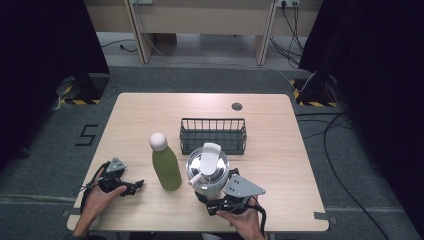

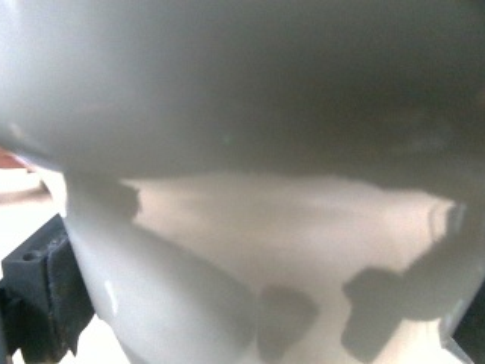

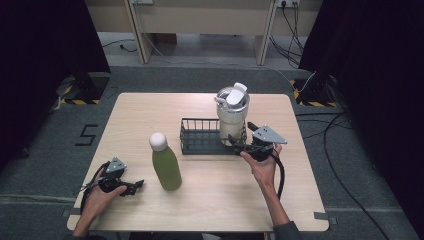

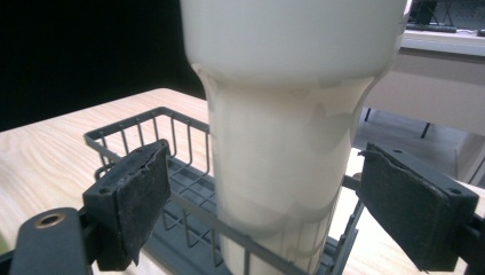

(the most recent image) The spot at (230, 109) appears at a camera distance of 10.7 cm.
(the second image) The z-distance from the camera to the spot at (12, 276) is 6.1 cm.
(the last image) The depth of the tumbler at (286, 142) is 10.4 cm.
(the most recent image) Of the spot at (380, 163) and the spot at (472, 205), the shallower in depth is the spot at (472, 205).
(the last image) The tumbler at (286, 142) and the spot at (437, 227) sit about 5.5 cm from each other.
